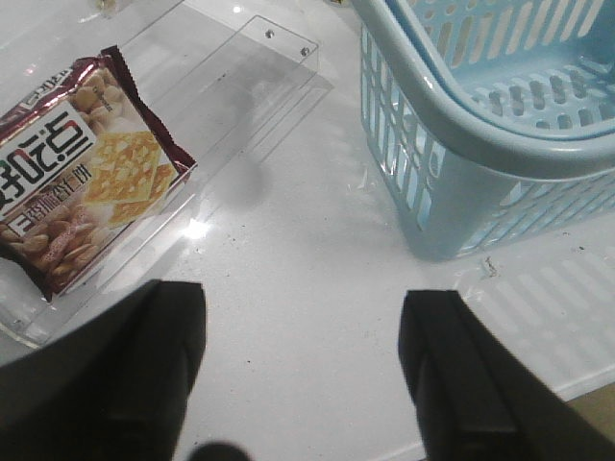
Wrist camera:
Operator: If I drew a straight line from point (326,444) to point (55,303), how long would it be?
[a] 0.220 m [b] 0.334 m
Robot: a
Operator: What's the spatial distance between point (400,290) and point (106,90)?
[a] 0.444 m [b] 0.780 m [c] 0.253 m
Robot: c
Operator: How far back from the lens is point (55,303)?
[a] 0.353 m [b] 0.235 m [c] 0.157 m
Robot: a
Operator: how about point (415,114), is it farther than 0.095 m from the camera
[a] No [b] Yes
Robot: b
Operator: Tell me how far into the scene point (140,421) sits, measured from the camera.
[a] 0.121 m [b] 0.072 m [c] 0.026 m [d] 0.043 m
Robot: b
